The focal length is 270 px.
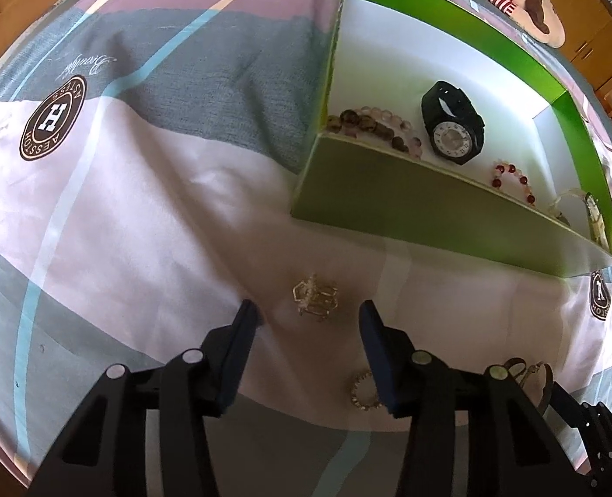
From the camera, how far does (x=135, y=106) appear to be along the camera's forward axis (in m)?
0.138

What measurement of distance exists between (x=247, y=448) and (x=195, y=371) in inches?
2.98

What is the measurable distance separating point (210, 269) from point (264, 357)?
49 millimetres

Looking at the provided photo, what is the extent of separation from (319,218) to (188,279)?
7.1 centimetres

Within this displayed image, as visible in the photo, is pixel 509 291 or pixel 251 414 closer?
pixel 251 414

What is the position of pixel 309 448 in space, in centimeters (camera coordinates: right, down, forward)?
(0.2, 10.5, 11.2)

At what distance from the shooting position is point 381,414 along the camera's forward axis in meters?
0.122

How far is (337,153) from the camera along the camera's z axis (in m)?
0.078

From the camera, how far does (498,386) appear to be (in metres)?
0.058

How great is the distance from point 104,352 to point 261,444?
95 mm

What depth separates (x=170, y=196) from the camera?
5.03 inches

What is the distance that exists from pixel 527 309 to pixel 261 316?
196mm

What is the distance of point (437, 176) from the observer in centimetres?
7.8

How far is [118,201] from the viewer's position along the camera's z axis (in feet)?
0.399

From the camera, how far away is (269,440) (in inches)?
4.36

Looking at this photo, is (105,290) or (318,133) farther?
(105,290)

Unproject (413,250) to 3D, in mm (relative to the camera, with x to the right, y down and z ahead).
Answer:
(61, 2, 145)

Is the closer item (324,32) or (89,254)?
(89,254)

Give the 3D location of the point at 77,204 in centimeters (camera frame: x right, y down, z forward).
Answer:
(-14.0, -2.5, 11.8)

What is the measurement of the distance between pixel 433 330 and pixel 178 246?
14.5 centimetres

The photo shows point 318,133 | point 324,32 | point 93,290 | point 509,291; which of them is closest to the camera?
point 318,133

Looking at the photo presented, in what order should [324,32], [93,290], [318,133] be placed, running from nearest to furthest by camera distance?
[318,133] < [93,290] < [324,32]

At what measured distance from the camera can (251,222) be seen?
0.440 feet
